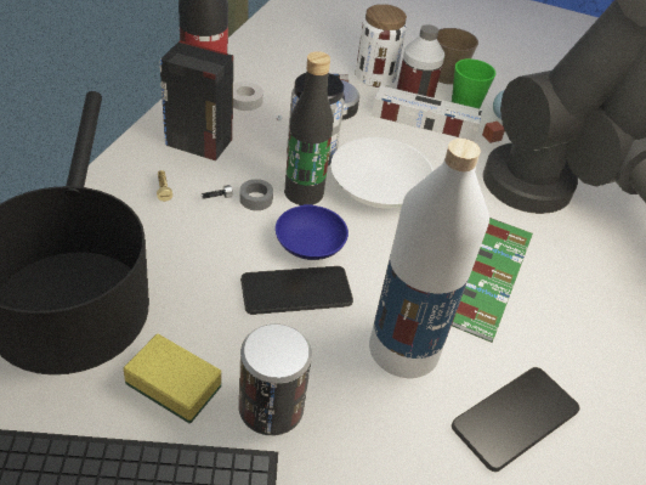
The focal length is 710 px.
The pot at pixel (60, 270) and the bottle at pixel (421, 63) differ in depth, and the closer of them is the pot.
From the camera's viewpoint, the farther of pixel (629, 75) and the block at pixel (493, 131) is the block at pixel (493, 131).
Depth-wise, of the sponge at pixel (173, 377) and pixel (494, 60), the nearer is the sponge at pixel (173, 377).
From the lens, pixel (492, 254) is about 101.0cm away.
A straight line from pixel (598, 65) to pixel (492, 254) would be 28.3cm long.
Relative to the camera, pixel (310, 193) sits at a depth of 104.1cm.
